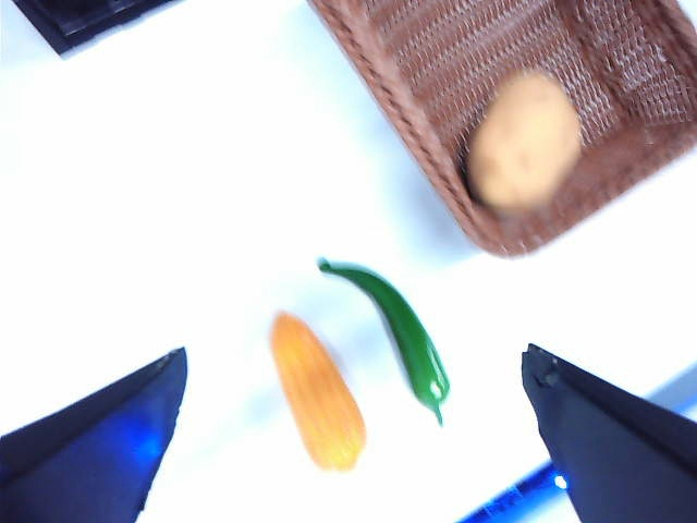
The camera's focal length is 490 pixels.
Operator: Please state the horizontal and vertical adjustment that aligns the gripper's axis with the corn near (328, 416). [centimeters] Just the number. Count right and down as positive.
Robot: [-2, 16]
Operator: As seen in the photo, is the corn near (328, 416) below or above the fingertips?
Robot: below
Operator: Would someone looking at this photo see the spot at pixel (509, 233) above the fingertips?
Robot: yes
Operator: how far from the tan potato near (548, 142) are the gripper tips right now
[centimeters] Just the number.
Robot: 31
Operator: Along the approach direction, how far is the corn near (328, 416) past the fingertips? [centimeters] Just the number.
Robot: 19
